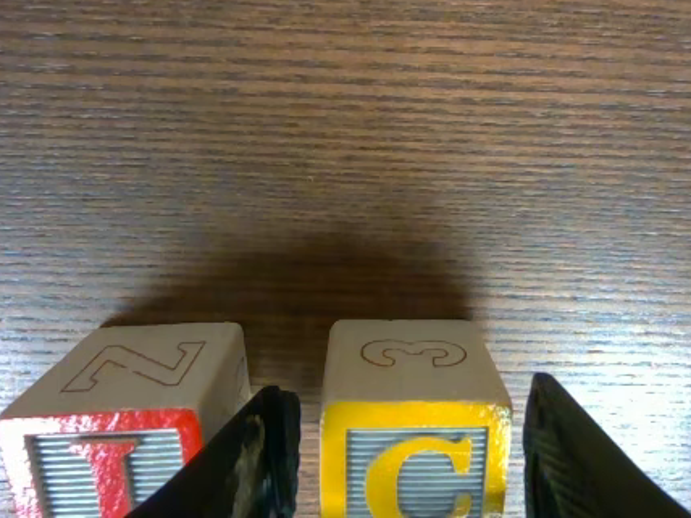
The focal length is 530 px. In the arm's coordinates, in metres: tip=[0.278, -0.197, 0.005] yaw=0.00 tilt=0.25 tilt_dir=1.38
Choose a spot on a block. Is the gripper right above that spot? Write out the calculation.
Block: at (415, 407)
Where the gripper would land: (387, 413)
Offset right in the picture ≈ 0.004 m
Offset up in the picture ≈ 0.010 m
Picture right, in the arm's axes = (cos(yaw), sin(yaw)) = (cos(0.00), sin(0.00)) = (1.000, 0.000)
Picture up, in the arm's axes = (-sin(yaw), cos(yaw)) = (0.000, 1.000)
Move = offset right × picture right + offset up × picture up = 0.004 × (1.000, 0.000) + 0.010 × (0.000, 1.000) = (0.004, 0.010) m
Target = tip + move = (0.278, -0.197) + (0.004, 0.010) = (0.282, -0.187) m
Length of the move = √(0.004² + 0.010²) = 0.011 m
Lined up (within 0.02 m)? 0.011 < 0.02, so yes
